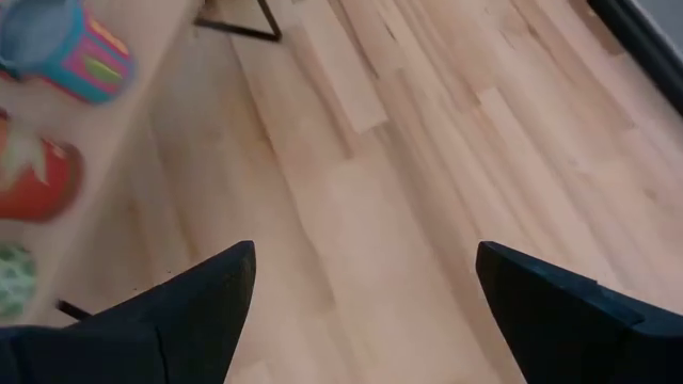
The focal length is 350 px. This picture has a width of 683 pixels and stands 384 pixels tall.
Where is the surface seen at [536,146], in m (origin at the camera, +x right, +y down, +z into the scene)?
(0.205, -0.050, 0.356)

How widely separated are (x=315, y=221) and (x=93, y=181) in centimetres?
20.2

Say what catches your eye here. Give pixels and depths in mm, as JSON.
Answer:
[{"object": "shelf", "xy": [117, 133], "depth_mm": 269}]

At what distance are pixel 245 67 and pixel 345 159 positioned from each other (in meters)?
0.182

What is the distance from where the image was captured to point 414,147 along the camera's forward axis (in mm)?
377

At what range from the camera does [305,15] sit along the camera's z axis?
44.1 cm

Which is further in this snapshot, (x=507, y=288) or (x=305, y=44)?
(x=305, y=44)

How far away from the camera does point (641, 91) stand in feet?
1.150

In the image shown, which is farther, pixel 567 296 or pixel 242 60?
pixel 242 60

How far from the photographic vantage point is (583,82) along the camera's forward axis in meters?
0.363

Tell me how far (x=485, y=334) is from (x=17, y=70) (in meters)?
0.421

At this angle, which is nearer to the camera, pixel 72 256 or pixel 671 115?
pixel 72 256

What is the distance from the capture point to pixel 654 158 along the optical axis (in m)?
0.334

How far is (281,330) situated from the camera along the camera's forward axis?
0.354 metres

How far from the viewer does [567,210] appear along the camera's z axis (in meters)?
0.336

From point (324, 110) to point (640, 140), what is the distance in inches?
12.85

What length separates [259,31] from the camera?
445mm

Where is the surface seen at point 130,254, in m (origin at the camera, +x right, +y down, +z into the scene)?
(-0.244, 0.070, 0.404)
